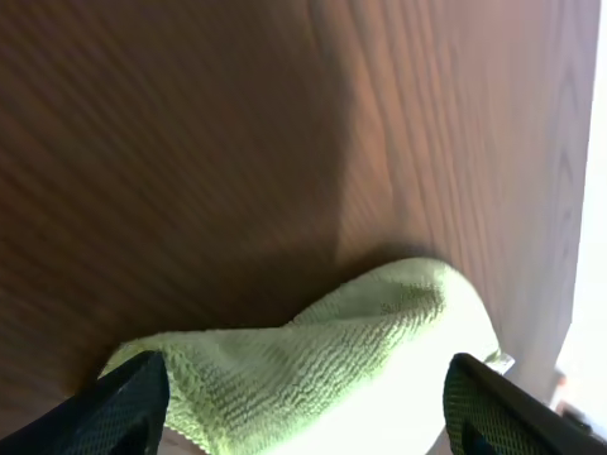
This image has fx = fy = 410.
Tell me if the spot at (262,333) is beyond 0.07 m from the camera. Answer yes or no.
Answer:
Yes
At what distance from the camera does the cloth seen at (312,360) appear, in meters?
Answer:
Approximately 0.135 m
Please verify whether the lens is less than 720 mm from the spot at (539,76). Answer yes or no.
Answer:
Yes
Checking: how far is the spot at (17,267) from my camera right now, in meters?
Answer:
Approximately 0.084 m
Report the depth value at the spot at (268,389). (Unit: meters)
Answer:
Approximately 0.121 m
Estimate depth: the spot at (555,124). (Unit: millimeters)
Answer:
Approximately 376 mm
